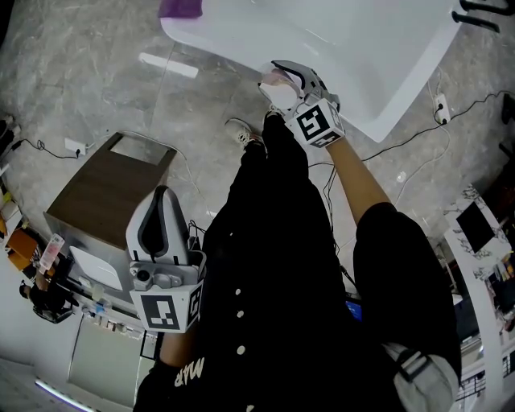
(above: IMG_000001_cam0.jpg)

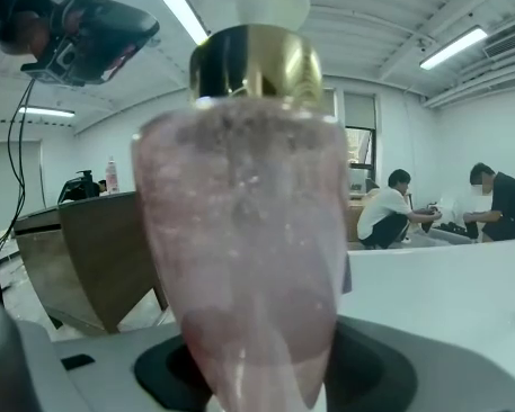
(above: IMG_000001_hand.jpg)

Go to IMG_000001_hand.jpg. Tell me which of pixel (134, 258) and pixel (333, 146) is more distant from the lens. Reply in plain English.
Depth comparison of pixel (134, 258) and pixel (333, 146): the farther is pixel (134, 258).
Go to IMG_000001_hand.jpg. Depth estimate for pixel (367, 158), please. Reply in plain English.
The depth of pixel (367, 158) is 3.18 metres.
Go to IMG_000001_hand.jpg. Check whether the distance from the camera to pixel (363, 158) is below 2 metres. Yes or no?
No.
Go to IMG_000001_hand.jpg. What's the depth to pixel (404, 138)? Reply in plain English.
Pixel (404, 138) appears at a camera distance of 2.64 metres.
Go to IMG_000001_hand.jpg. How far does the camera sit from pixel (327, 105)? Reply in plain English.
Relative to the camera, pixel (327, 105) sits at a depth of 2.99 metres.
